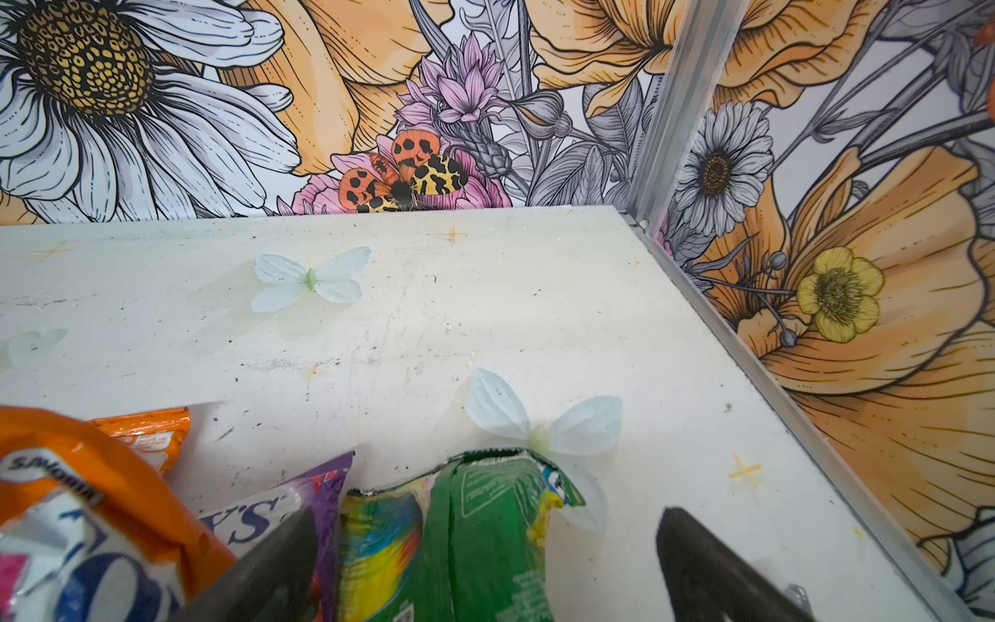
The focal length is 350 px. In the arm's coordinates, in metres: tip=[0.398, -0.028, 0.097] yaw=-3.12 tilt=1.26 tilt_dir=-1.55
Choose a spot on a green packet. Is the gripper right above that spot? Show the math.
Green packet: at (484, 555)
Going straight down, the gripper lands at: (482, 555)
Gap right in the picture ≈ 0.000 m
Gap up in the picture ≈ 0.000 m
Picture right, in the arm's axes = (cos(yaw), sin(yaw)) = (cos(-3.12), sin(-3.12)) = (-1.000, -0.022)
Picture up, in the arm's axes = (-sin(yaw), cos(yaw)) = (0.022, -1.000)
Move = gap right × picture right + gap up × picture up = 0.000 × (-1.000, -0.022) + 0.000 × (0.022, -1.000) = (0.000, 0.000) m
New position = tip + move = (0.398, -0.028) + (0.000, 0.000) = (0.398, -0.028) m
Length of the move = √(0.000² + 0.000²) = 0.000 m
Lined up (within 0.02 m)? 0.000 < 0.02, so yes
